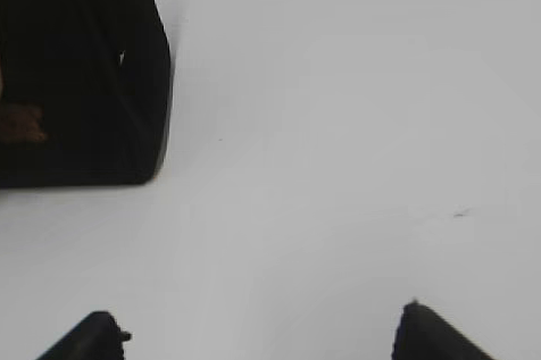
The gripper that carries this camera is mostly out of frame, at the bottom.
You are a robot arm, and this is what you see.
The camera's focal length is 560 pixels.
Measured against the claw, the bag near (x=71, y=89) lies left.
